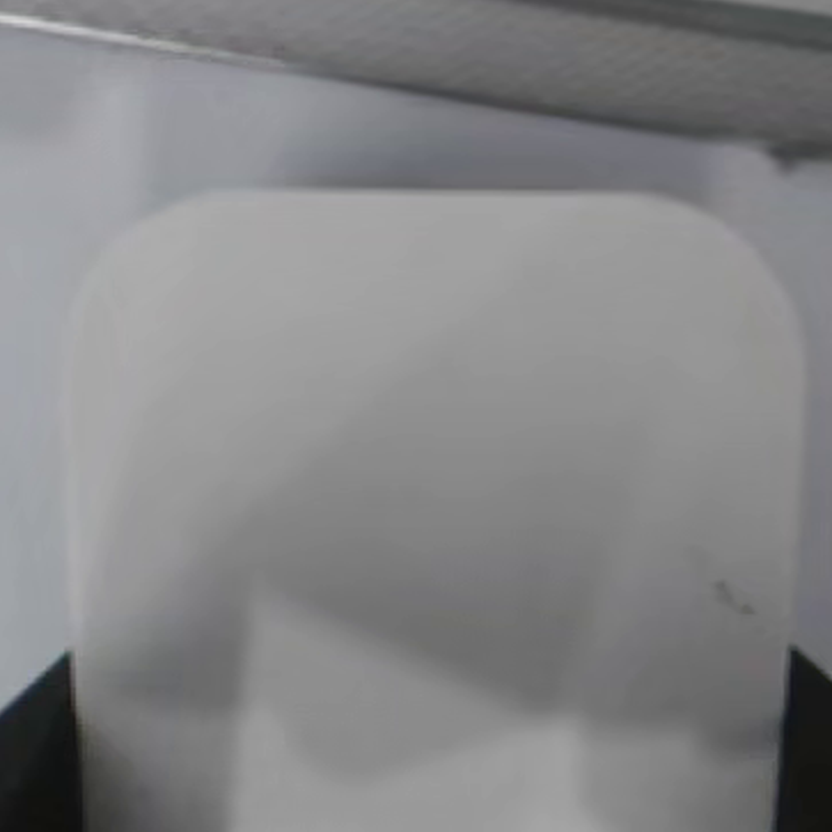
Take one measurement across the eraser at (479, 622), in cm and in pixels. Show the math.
True size ≈ 6.0 cm
Opposite edges: (74, 622), (789, 622)
Apparent size = 789 - 74 = 715 px
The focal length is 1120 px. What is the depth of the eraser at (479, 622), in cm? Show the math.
Depth = focal length * true size / apparent size = 1120 * 6.0 / 715 = 9.4 cm
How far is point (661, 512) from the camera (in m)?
0.093
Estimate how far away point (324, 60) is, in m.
0.110
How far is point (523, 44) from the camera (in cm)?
10.8
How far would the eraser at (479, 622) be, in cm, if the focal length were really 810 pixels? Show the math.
Depth = focal length * true size / apparent size = 810 * 6.0 / 715 = 6.8 cm
